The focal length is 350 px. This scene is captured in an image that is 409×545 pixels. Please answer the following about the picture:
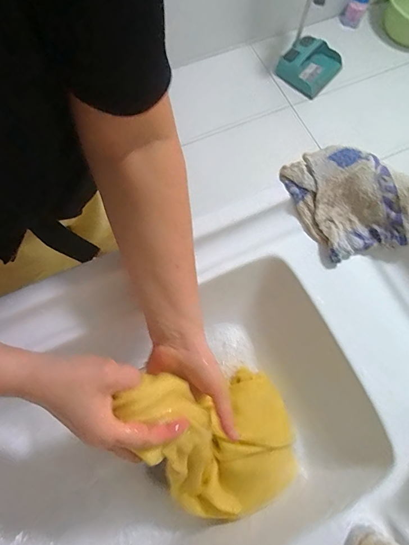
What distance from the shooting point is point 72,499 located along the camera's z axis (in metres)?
0.46

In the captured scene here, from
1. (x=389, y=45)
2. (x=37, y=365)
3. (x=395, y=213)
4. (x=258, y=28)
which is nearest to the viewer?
(x=37, y=365)

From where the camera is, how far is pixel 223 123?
6.258 feet

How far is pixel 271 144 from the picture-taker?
5.850 feet

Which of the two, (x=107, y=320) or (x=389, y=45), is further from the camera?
(x=389, y=45)

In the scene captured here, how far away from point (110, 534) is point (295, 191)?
0.50 metres

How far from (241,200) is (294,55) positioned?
2.352 ft

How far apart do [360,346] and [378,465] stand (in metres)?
0.13

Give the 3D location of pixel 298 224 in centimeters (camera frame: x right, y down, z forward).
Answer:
(12.3, -6.3, 46.4)

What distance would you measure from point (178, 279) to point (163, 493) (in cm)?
32.4

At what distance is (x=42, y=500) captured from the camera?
1.445ft

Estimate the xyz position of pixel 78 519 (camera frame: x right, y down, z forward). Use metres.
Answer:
(-0.160, 0.314, 0.450)

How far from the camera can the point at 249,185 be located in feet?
6.30

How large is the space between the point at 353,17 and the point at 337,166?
5.800 ft

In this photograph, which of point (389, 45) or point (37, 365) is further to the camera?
point (389, 45)

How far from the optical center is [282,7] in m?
1.50

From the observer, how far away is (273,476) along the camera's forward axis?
0.42m

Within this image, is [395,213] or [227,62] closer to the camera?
[395,213]

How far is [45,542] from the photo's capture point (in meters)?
0.42

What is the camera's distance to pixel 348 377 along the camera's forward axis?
16.85 inches

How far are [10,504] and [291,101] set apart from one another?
174.3 centimetres

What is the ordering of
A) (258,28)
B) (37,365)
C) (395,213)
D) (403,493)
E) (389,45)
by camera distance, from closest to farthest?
(37,365)
(403,493)
(395,213)
(258,28)
(389,45)

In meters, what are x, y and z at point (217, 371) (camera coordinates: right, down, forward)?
(0.014, 0.109, 0.392)
